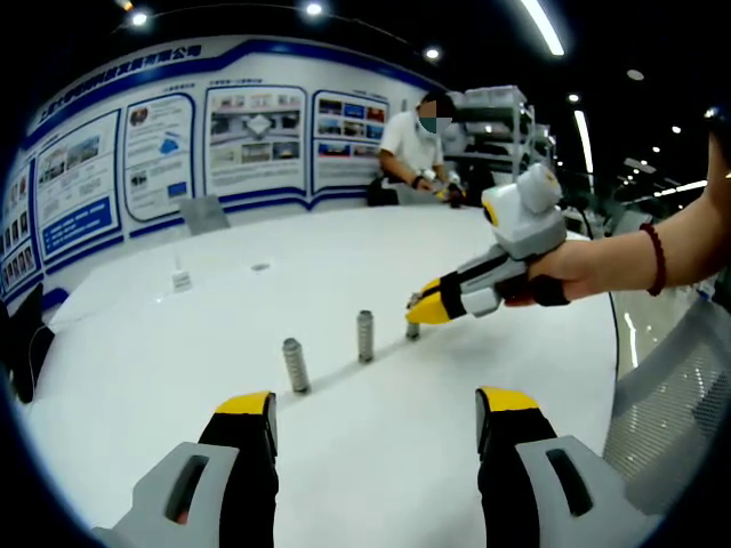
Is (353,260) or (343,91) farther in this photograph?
(343,91)

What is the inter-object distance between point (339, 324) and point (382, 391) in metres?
0.117

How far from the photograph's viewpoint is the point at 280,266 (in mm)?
481

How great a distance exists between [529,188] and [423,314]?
0.511ft

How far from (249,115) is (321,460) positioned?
91.63 inches

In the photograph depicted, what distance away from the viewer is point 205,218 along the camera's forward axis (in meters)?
1.142

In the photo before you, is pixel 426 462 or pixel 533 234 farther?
pixel 533 234

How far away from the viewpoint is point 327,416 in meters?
0.176

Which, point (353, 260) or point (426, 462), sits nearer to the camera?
point (426, 462)

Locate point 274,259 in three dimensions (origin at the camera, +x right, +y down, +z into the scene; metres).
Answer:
(-0.219, -0.045, 0.518)

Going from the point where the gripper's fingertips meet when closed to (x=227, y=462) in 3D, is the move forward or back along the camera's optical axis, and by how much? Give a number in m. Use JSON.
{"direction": "back", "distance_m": 0.066}

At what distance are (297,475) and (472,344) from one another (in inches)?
9.01

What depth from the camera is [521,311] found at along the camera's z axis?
0.325m

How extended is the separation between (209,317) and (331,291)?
199 mm

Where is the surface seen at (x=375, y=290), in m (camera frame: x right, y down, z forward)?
(0.006, 0.017, 0.388)

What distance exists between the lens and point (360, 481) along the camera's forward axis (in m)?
0.123

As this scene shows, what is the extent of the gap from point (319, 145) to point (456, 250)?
2.059m

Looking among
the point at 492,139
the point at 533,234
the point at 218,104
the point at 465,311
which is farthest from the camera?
the point at 492,139

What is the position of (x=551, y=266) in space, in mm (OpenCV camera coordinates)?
(160, -12, 172)

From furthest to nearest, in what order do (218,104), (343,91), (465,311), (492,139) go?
(492,139)
(343,91)
(218,104)
(465,311)

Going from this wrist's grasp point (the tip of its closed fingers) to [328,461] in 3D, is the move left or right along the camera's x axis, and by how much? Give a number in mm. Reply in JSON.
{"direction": "left", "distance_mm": 34}

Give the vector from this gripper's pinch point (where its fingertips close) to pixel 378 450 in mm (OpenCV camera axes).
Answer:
(2, 68, 32)

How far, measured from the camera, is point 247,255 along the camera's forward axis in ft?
1.811

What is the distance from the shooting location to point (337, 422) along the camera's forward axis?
0.558 feet

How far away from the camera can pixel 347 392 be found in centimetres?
20.2

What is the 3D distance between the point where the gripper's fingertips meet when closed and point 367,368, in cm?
12.0

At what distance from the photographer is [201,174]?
4.953ft
